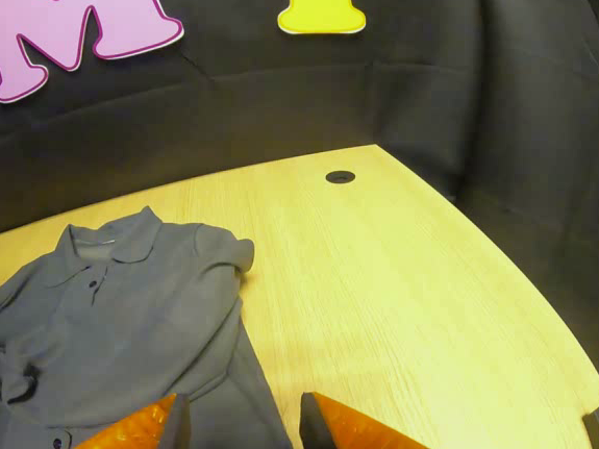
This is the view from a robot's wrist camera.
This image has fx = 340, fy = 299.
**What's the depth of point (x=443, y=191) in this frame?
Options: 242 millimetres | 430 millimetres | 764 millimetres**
764 millimetres

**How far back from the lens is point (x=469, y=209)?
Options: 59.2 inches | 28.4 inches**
28.4 inches

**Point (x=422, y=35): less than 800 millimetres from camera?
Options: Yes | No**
Yes

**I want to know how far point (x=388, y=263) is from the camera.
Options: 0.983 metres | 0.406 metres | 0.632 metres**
0.406 metres

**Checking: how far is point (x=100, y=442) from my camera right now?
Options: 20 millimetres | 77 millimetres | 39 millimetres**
77 millimetres

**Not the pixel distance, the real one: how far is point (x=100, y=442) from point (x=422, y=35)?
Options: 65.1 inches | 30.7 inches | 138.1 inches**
30.7 inches

